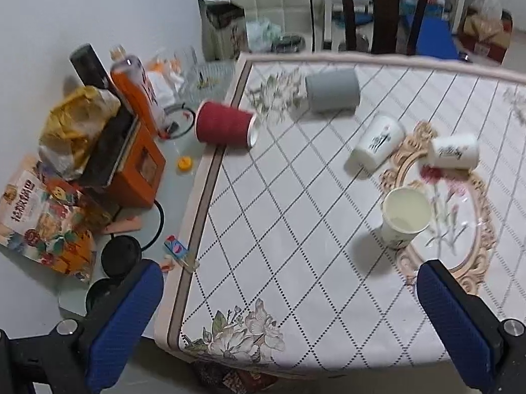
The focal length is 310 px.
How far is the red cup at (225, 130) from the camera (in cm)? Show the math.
Real size ≈ 7.3 cm
Edges: (224, 144), (229, 107)
Size in the image = √((229 − 224)² + (144 − 107)²) = 37 px
Distance = focal length × real size / size in the image = 310 × 7.3 / 37 = 61.2 cm
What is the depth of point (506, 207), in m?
0.484
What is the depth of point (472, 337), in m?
0.066
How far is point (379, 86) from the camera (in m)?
0.695
